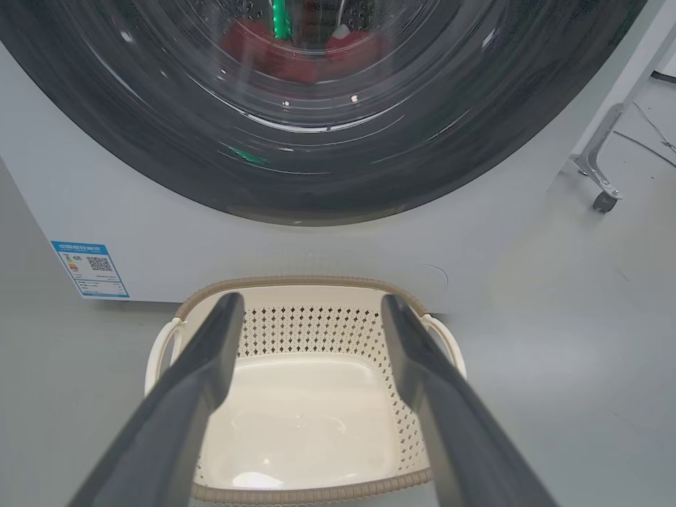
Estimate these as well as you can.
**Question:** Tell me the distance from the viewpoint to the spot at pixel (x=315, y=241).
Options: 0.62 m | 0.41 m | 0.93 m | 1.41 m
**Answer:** 0.41 m

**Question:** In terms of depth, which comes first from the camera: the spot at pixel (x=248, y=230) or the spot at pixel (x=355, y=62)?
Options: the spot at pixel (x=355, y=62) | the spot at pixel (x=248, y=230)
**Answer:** the spot at pixel (x=355, y=62)

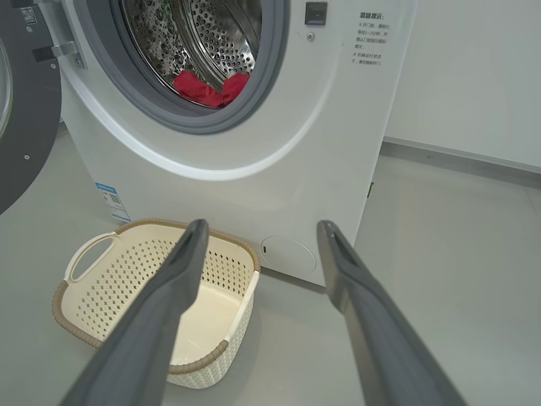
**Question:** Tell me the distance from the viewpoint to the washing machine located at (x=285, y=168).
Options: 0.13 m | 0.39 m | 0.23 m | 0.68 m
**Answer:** 0.39 m

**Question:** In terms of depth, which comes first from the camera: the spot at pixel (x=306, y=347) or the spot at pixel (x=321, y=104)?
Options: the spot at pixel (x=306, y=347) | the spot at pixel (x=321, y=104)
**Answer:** the spot at pixel (x=321, y=104)

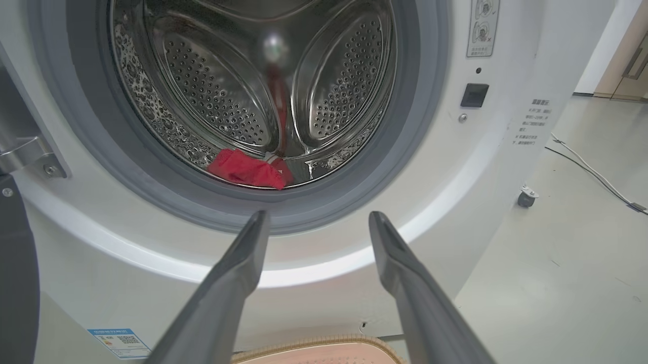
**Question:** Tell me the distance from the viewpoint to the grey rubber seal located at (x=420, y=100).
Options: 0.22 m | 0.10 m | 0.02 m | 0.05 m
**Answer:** 0.22 m

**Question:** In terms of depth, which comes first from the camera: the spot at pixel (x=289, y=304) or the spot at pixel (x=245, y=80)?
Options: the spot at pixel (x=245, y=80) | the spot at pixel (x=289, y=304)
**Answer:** the spot at pixel (x=289, y=304)

